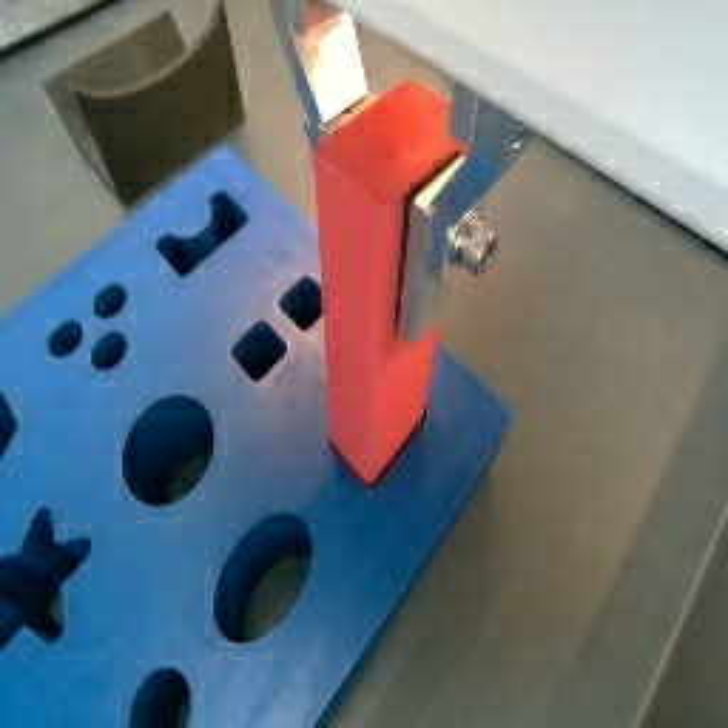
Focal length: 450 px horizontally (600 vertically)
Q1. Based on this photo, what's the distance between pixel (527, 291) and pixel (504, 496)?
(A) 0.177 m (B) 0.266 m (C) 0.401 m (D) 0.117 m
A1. (D)

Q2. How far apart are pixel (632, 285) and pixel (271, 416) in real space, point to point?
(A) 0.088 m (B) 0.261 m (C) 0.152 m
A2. (B)

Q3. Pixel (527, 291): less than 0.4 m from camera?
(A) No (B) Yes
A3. (B)

